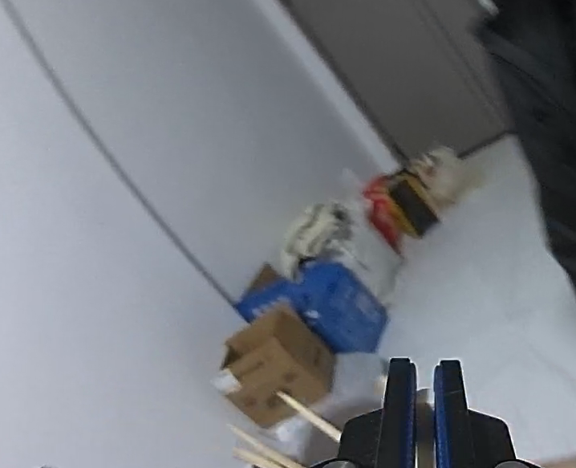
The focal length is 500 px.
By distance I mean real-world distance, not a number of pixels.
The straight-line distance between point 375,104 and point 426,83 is 0.30 m.
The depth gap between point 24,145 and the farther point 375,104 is 1.28 m.
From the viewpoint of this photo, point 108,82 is 1.57 m away.
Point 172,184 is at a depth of 1.60 m.
